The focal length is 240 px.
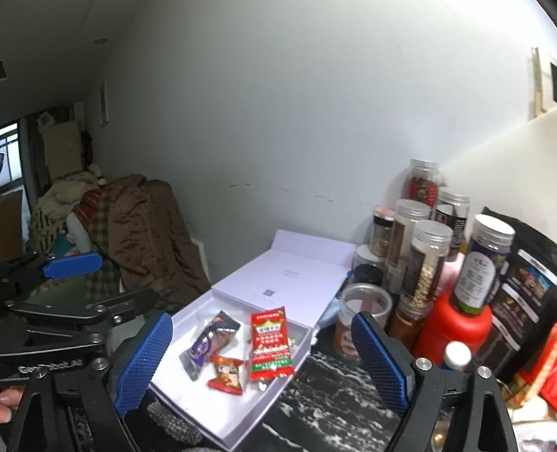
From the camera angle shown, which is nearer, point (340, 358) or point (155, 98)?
point (340, 358)

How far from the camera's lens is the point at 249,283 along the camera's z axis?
47.8cm

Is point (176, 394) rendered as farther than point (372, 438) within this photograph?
Yes

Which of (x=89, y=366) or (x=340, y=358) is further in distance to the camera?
(x=340, y=358)

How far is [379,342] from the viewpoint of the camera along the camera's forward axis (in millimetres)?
87

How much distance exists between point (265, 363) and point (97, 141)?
2540mm

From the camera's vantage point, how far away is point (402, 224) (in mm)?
343

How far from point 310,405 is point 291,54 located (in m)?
0.71

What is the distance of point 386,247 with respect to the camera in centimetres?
45.8

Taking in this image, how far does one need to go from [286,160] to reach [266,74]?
0.25m

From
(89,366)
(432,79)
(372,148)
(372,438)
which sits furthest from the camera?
(372,148)

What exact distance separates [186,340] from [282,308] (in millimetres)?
192

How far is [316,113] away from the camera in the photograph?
513 millimetres

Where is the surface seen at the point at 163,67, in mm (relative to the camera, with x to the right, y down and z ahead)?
(-483, -714, 809)

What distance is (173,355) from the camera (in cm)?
35.4

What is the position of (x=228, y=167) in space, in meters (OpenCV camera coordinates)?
(-0.158, -0.190, 0.750)

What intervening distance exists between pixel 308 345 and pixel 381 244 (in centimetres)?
24.6

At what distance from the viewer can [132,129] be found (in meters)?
1.16

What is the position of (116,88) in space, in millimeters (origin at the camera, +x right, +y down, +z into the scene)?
(-1100, -995, 1209)

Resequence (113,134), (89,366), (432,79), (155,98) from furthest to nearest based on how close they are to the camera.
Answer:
(113,134), (155,98), (432,79), (89,366)

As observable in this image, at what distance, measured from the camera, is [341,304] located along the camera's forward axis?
1.150 ft

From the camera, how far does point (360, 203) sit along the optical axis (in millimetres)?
520

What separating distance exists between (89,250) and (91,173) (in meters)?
1.78
